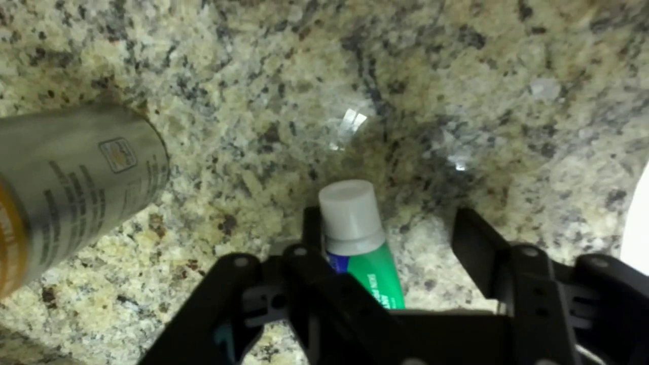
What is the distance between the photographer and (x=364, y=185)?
0.480ft

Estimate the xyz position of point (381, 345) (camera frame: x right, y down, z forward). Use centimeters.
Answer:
(1.1, 3.2, 7.5)

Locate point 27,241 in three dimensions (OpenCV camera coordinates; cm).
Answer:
(-7.8, 1.5, 9.8)

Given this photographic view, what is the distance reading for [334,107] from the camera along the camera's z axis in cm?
14.9

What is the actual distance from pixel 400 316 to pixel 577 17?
0.121 meters

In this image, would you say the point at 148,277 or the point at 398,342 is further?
the point at 148,277

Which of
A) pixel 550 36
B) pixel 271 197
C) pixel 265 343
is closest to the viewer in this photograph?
pixel 550 36

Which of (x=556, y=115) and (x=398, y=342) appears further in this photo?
(x=556, y=115)

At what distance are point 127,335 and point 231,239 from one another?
83mm

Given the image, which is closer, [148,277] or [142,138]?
[142,138]

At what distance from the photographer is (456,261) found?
0.537 feet

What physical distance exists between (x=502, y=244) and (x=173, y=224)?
0.139 meters

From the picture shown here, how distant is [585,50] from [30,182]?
0.182m

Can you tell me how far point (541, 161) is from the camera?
147mm

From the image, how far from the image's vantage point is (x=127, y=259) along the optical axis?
0.181 m

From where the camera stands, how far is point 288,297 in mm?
117

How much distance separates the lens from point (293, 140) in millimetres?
155

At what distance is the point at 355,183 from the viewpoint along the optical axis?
0.149m

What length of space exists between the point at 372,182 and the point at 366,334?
0.086 metres

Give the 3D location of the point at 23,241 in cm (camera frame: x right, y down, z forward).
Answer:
(-7.8, 1.5, 9.7)

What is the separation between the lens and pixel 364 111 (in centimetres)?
14.9

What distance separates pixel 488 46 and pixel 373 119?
0.161 ft

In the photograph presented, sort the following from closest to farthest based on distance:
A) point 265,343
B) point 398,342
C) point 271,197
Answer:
point 398,342 → point 271,197 → point 265,343
